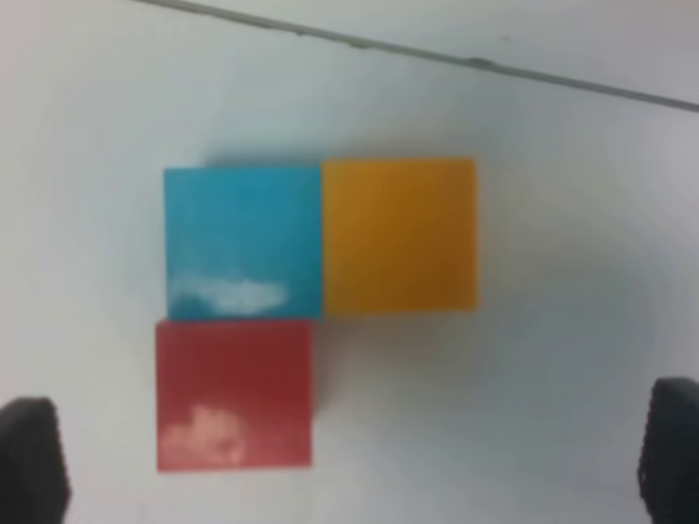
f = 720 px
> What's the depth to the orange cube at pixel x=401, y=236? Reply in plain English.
The orange cube at pixel x=401, y=236 lies at roughly 0.183 m from the camera.
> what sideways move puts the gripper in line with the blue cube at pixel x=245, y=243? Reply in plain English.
The lateral shift required before the jaws line up with the blue cube at pixel x=245, y=243 is 0.020 m left.
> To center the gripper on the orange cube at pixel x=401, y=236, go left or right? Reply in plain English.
For alignment with the orange cube at pixel x=401, y=236, the direction of travel is right.
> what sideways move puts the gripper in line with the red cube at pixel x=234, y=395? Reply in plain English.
The lateral offset of the red cube at pixel x=234, y=395 from the gripper fingertips is 0.023 m left.
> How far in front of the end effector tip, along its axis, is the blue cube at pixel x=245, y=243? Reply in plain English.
Looking down the gripper's axis, the fingertips are behind the blue cube at pixel x=245, y=243 by 0.070 m.
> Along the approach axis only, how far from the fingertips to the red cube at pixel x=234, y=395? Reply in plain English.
The approach-axis offset between the TCP and the red cube at pixel x=234, y=395 is 0.052 m.
